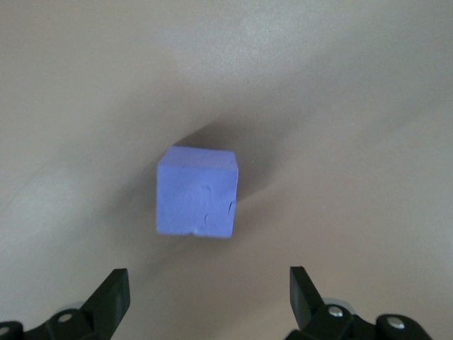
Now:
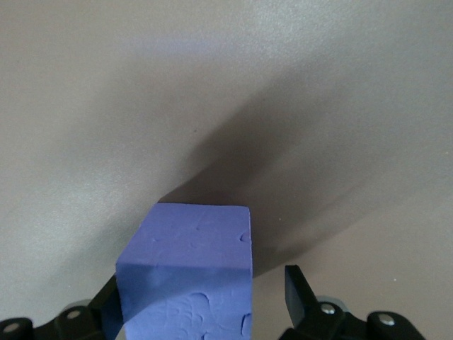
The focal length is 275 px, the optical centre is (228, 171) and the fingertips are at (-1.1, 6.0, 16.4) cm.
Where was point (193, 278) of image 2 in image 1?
[204, 176]
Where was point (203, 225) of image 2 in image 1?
[206, 156]
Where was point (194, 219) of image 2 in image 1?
[199, 154]
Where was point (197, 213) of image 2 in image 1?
[201, 151]
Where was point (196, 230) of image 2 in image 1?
[202, 158]
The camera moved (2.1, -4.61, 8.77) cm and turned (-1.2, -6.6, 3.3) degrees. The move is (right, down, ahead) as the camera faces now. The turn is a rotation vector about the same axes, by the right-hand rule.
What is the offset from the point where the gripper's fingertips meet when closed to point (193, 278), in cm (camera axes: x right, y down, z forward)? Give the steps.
Match in image 1: (204, 176)
Lens distortion: small
Corrected for the turn = (204, 176) rotated by (1.2, 6.6, -3.3) degrees = (236, 171)
Disparity in y = 171 - 278 = -107 px
Pixels from centre = 171 - 171 = 0 px
Depth = (focal length * move down - pixels from centre * move ahead) / disparity = (275 * (-4.61) - 0 * 8.77) / (-107) = (-1267.75 - 0) / (-107) = -1267.75 / (-107) = 11.8 cm
Right of the camera = (x - centre x) * depth / focal length = (193 - 228) * 11.8 / 275 = -1.5 cm
Down from the camera = (y - centre y) * depth / focal length = (278 - 171) * 11.8 / 275 = 4.6 cm
Offset = (right, down, depth) - fingertips = (-1.5, 4.6, 11.8) - (-1.1, 6.0, 16.4) = (-0.4, -1.4, -4.6) cm
Between the fingers? maybe
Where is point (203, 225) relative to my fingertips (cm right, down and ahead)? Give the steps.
Match in image 1: (206, 156)
Lens distortion: small
Corrected for the turn = (206, 156) rotated by (1.2, 6.6, -3.3) degrees = (237, 151)
Disparity in y = 151 - 225 = -74 px
Pixels from centre = 151 - 171 = -20 px
Depth = (focal length * move down - pixels from centre * move ahead) / disparity = (275 * (-4.61) - (-20) * 8.77) / (-74) = (-1267.75 - (-175.4)) / (-74) = -1092.35 / (-74) = 14.8 cm
Right of the camera = (x - centre x) * depth / focal length = (203 - 228) * 14.8 / 275 = -1.3 cm
Down from the camera = (y - centre y) * depth / focal length = (225 - 171) * 14.8 / 275 = 2.9 cm
Offset = (right, down, depth) - fingertips = (-1.3, 2.9, 14.8) - (-1.1, 6.0, 16.4) = (-0.2, -3.1, -1.6) cm
Between the fingers? no
